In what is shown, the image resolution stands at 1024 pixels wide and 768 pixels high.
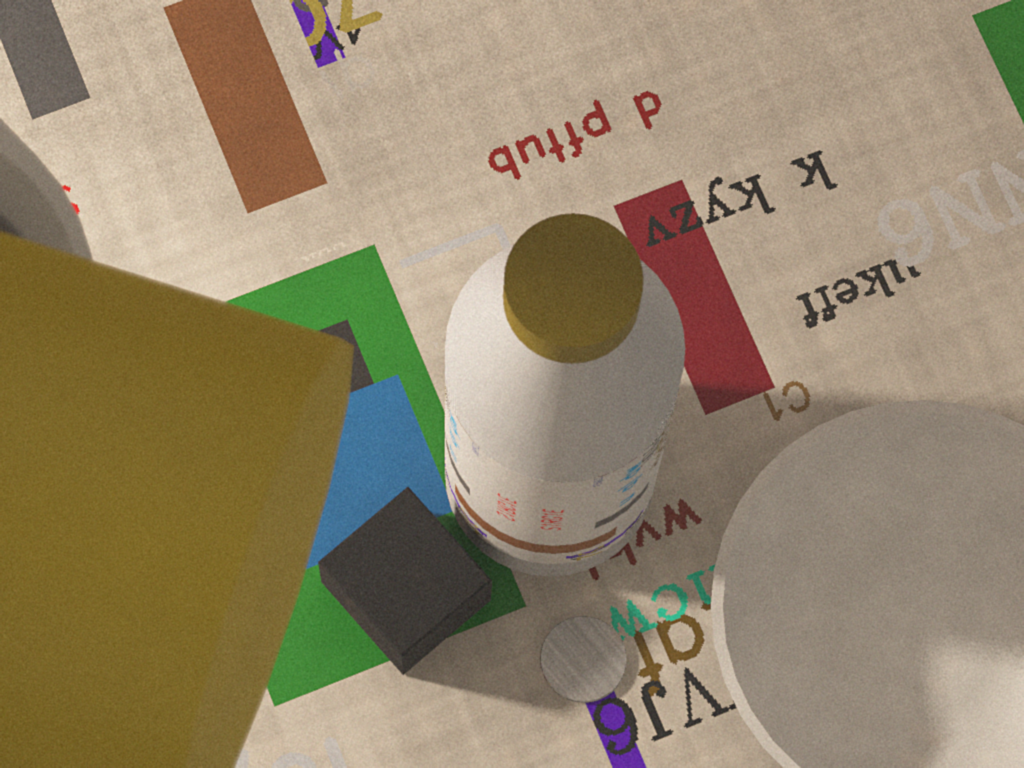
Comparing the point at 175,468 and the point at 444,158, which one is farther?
the point at 444,158

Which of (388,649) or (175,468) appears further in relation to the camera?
(388,649)

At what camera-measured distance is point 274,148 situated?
902mm

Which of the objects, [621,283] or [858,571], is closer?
[621,283]

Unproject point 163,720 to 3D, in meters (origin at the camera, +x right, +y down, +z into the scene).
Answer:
(-0.042, 0.040, 0.399)

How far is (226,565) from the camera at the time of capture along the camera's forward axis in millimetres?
396

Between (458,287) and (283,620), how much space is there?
44.0 centimetres

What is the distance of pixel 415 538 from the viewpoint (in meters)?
0.848

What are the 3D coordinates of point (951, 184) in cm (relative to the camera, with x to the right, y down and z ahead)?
(11.9, -5.4, 90.3)

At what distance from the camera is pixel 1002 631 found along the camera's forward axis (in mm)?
866

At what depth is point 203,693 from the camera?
398mm

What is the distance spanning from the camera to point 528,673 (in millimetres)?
865

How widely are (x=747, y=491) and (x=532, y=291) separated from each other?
15.0cm

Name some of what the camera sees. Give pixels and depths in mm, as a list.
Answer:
- bottle (559,396): 739 mm

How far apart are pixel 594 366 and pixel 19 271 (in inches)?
12.81

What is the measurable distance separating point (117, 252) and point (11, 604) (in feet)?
1.644

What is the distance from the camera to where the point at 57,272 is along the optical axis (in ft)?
1.376

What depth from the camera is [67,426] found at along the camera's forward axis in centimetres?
40.0
